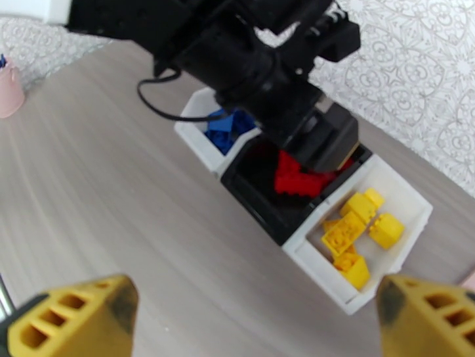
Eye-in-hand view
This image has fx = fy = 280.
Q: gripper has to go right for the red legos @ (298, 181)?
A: yes
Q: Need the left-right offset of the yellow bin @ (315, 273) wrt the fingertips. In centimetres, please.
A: 6.2 cm right
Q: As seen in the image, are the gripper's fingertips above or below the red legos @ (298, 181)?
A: below
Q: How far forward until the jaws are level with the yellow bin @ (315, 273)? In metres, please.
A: 0.143 m
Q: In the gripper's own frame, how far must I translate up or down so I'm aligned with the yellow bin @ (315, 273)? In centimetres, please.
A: 16.4 cm down
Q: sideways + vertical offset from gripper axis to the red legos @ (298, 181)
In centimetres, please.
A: 5.1 cm right, then 11.0 cm down
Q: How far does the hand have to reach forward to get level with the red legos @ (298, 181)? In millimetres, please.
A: 259 mm
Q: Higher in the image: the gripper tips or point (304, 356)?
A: the gripper tips
